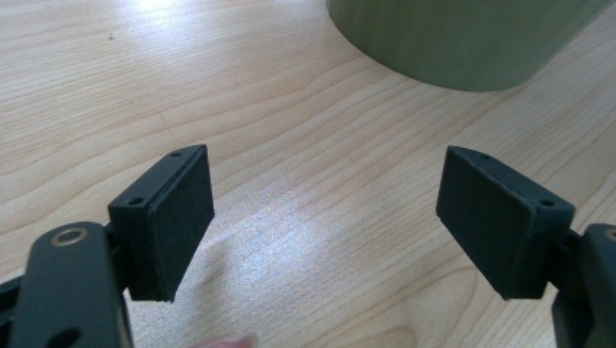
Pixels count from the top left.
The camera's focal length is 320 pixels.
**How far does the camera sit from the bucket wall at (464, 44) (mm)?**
~167 mm

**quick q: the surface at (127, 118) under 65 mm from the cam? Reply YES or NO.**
NO

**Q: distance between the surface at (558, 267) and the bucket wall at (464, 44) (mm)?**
~135 mm

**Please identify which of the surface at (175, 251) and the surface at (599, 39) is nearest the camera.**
the surface at (175, 251)

